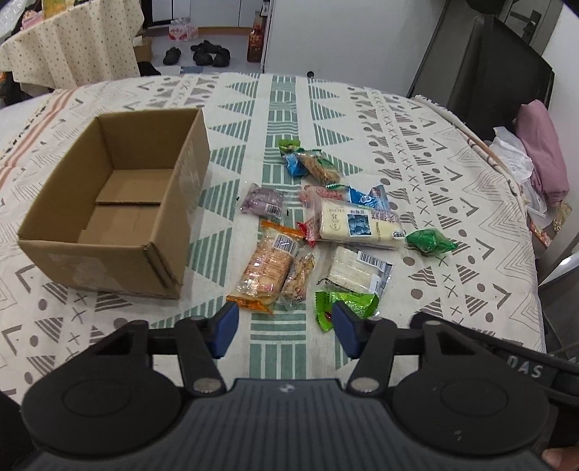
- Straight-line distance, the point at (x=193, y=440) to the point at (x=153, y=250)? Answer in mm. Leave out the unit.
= 152
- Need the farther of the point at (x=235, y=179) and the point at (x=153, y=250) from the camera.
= point at (x=235, y=179)
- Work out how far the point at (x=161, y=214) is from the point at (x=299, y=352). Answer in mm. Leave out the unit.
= 171
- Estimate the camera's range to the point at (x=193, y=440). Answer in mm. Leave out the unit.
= 40
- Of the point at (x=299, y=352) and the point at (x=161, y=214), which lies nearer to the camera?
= point at (x=161, y=214)
